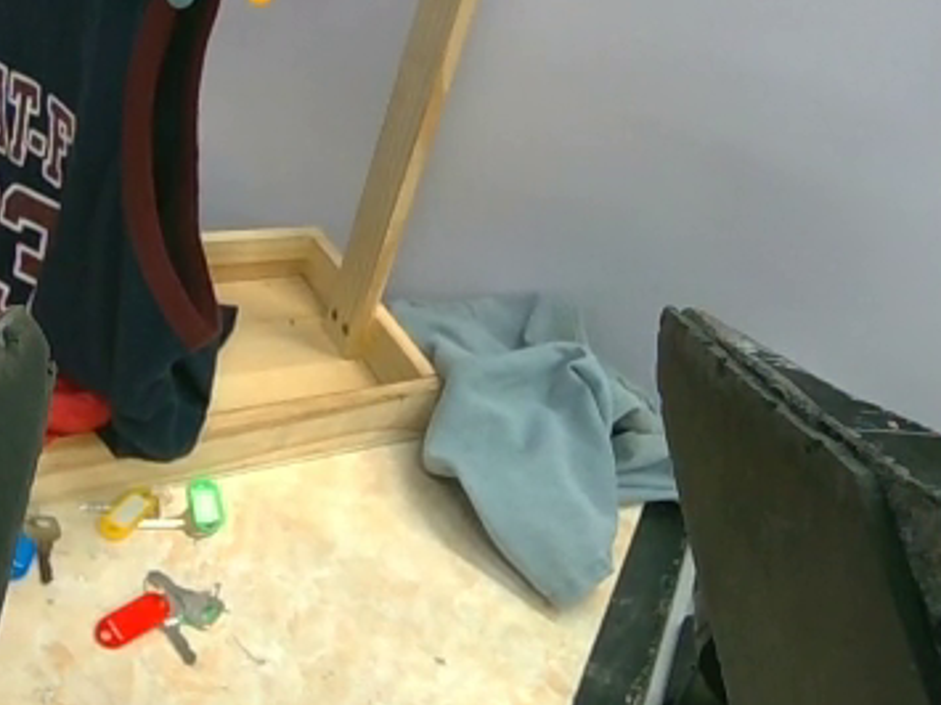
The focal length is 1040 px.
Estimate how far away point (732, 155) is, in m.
0.834
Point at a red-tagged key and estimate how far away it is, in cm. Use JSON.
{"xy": [149, 610], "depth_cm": 63.6}
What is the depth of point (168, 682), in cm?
60.2
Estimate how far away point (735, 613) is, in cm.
11.8
